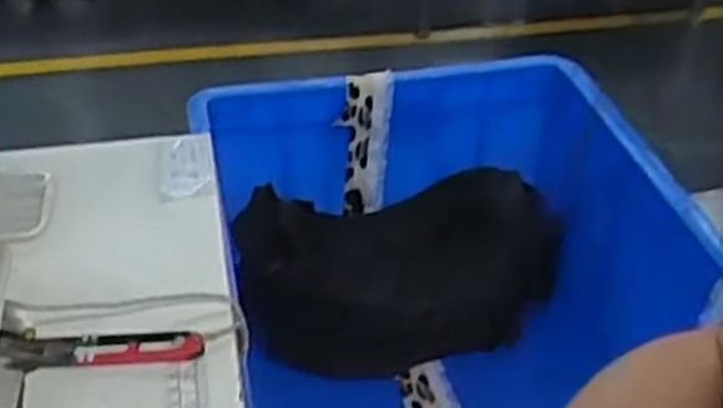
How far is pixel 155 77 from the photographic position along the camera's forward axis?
280.1 cm

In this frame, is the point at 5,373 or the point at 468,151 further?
the point at 468,151

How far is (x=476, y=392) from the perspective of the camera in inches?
32.97

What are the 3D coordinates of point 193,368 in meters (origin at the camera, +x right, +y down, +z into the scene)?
(-0.089, 0.088, 0.515)

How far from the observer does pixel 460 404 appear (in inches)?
32.41

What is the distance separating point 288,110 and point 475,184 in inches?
7.64

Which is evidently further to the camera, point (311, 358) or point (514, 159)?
point (514, 159)

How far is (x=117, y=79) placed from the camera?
9.171 ft

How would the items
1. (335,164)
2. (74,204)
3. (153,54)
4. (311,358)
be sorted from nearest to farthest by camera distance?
(74,204) → (311,358) → (335,164) → (153,54)

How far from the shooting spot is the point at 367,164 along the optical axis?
3.182ft

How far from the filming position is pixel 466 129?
3.243 feet

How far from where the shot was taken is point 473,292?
2.779 feet

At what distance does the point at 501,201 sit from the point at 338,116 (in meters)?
0.173

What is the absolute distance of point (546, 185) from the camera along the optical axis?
36.53 inches

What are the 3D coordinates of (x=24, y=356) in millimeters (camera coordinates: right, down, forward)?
(-183, 83, 521)

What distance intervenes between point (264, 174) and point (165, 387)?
432 mm

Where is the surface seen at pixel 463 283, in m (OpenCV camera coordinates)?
(0.088, 0.069, 0.848)

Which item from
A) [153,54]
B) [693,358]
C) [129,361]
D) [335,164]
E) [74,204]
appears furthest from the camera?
[153,54]

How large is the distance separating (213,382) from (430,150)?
526 mm

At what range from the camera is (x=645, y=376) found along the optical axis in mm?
432

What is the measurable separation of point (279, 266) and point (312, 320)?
2.27 inches

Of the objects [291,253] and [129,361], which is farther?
[291,253]

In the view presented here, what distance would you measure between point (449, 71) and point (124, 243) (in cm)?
40.6
